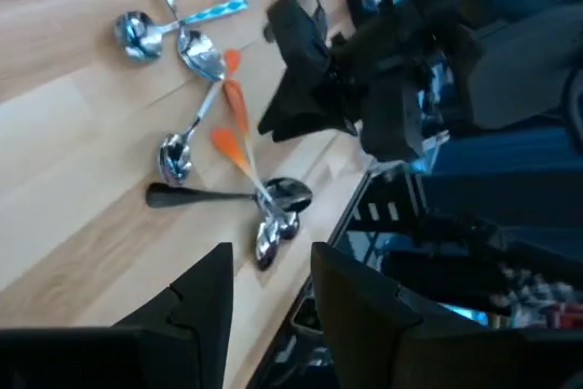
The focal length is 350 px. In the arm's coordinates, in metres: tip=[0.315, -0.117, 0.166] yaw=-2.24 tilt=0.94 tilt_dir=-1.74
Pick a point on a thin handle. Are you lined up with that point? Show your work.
Thin handle: at (166, 196)
Going straight down, the gripper lands at: (48, 238)
Gap right in the image ≈ 0.090 m
Gap up in the image ≈ 0.031 m
Image right, in the arm's axes = (cos(yaw), sin(yaw)) = (cos(-2.24), sin(-2.24)) = (-0.620, -0.784)
Image up, in the arm's axes = (-sin(yaw), cos(yaw)) = (0.784, -0.620)
Move = gap right · image right + gap up · image up = 0.090 · (-0.620, -0.784) + 0.031 · (0.784, -0.620) = (-0.031, -0.090) m
New position = tip + move = (0.315, -0.117) + (-0.031, -0.090) = (0.284, -0.207) m
Length of the move = √((-0.031)² + (-0.090)²) = 0.095 m
Lined up (within 0.02 m)? 0.095 ≥ 0.02, so no
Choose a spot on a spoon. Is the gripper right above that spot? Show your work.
Spoon: at (137, 32)
Going straight down, the gripper lands at: (48, 238)
Gap right in the image ≈ 0.051 m
Gap up in the image ≈ 0.149 m
Image right, in the arm's axes = (cos(yaw), sin(yaw)) = (cos(-2.24), sin(-2.24)) = (-0.620, -0.784)
Image up, in the arm's axes = (-sin(yaw), cos(yaw)) = (0.784, -0.620)
Move = gap right · image right + gap up · image up = 0.051 · (-0.620, -0.784) + 0.149 · (0.784, -0.620) = (0.085, -0.132) m
New position = tip + move = (0.315, -0.117) + (0.085, -0.132) = (0.400, -0.249) m
Length of the move = √(0.085² + (-0.132)²) = 0.157 m
Lined up (within 0.02 m)? 0.157 ≥ 0.02, so no
